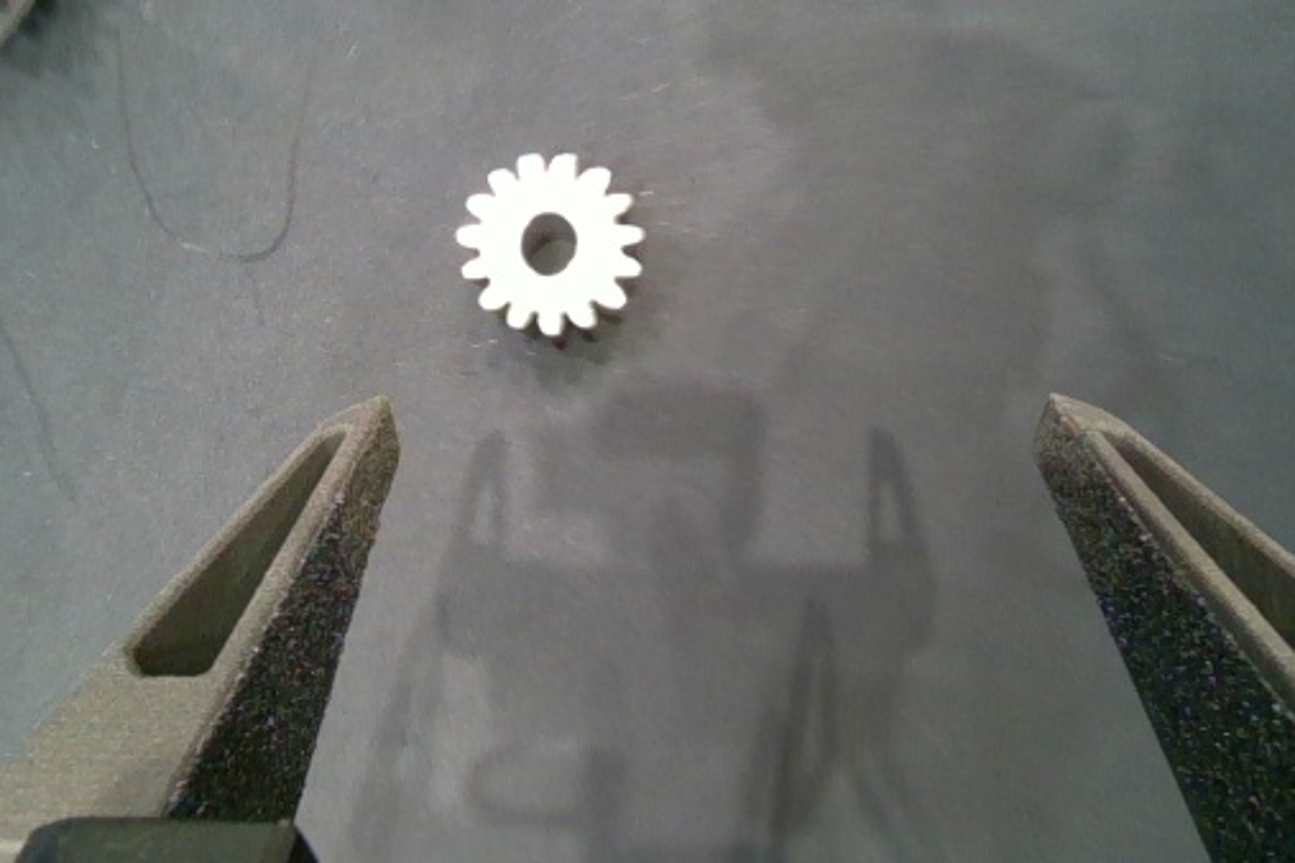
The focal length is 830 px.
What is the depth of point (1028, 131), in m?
0.216
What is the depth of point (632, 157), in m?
0.218
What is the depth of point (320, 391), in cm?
22.2
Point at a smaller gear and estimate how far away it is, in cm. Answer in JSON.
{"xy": [552, 264], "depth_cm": 20.9}
